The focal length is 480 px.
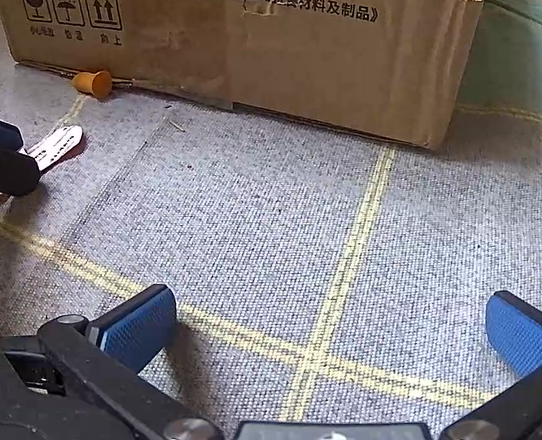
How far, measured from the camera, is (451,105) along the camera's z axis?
0.590 ft

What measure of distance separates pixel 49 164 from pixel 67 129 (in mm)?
25

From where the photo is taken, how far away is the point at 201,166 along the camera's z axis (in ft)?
0.670

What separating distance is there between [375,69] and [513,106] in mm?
101

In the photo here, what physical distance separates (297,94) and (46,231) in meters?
0.121

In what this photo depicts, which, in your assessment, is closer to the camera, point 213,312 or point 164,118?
point 213,312

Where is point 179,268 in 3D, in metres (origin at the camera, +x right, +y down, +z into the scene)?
(-0.033, 0.018, 0.172)

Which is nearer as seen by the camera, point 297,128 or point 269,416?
point 269,416

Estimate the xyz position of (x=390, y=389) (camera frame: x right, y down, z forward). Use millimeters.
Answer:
(36, 54, 143)

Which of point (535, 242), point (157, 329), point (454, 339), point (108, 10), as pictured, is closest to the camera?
point (157, 329)

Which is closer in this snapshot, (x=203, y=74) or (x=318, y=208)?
(x=318, y=208)

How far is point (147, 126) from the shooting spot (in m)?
0.219

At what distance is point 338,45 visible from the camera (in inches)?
6.96

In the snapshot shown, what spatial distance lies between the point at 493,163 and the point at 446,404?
11.5 cm

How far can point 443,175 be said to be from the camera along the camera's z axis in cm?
19.9

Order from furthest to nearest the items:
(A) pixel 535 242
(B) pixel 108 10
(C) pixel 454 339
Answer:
1. (B) pixel 108 10
2. (A) pixel 535 242
3. (C) pixel 454 339

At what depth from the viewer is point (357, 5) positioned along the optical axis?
161 millimetres

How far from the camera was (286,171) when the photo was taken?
203mm

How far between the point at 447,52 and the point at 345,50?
40 millimetres

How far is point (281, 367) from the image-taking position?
149 mm

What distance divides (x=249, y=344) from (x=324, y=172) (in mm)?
83

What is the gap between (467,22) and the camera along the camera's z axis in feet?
0.493

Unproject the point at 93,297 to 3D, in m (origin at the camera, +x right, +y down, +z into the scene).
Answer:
(-0.064, 0.028, 0.164)
